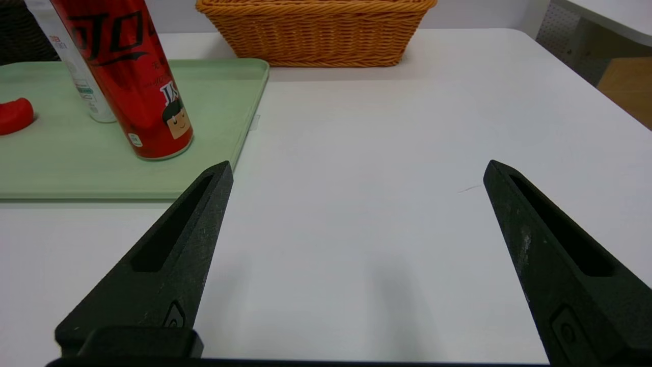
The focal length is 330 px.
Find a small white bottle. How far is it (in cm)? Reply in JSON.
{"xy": [76, 76], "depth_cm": 31.9}
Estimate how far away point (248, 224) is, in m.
0.246
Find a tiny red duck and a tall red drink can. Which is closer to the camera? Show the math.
Tiny red duck: at (14, 114), depth ~ 33.9 cm
Tall red drink can: at (130, 76), depth ~ 24.7 cm
Compare the depths: 24.7 < 33.9
Answer: tall red drink can
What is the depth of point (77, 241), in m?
0.237
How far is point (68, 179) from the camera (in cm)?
28.6
